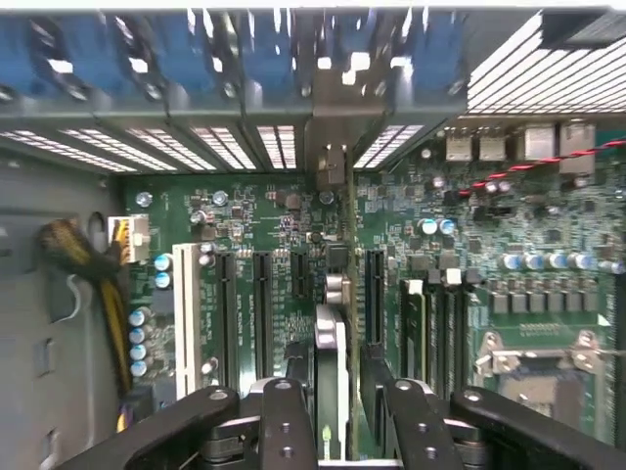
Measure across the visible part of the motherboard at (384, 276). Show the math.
Actual size: about 26.4 cm
Edges: (149, 258), (615, 295)
Apparent size = sqrt((615 - 149)^2 + (295 - 258)^2) = 467 px
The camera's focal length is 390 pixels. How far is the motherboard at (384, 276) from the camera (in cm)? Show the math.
Depth = focal length * actual size / apparent size = 390 * 26.4 / 467 = 22.0 cm
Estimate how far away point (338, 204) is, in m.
0.21
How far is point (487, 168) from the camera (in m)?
0.21
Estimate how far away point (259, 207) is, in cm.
21.2
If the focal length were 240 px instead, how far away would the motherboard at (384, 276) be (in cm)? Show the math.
Depth = focal length * actual size / apparent size = 240 * 26.4 / 467 = 13.6 cm
